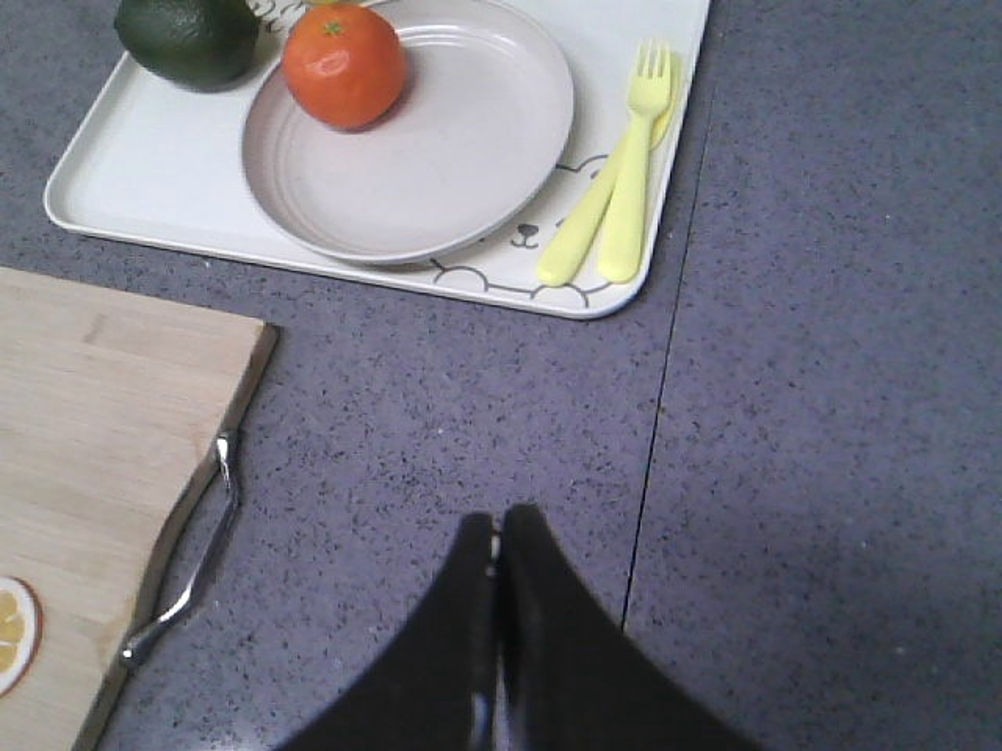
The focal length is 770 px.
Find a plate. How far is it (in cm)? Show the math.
Location: (415, 186)
Endpoints: (273, 221), (550, 39)
Size in pixels = √((550 - 273)² + (221 - 39)²) = 331 px
Real size ≈ 20.4 cm
Depth = focal length × real size / size in pixels = 770 × 20.4 / 331 = 47.5 cm
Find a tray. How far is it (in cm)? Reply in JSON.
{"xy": [147, 172], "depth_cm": 49.5}
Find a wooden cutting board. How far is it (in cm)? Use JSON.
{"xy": [122, 384], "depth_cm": 41.3}
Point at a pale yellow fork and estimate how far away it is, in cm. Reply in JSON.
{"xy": [648, 97], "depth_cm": 44.8}
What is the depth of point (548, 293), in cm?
41.3
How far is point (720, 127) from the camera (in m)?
0.448
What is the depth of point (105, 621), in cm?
35.8
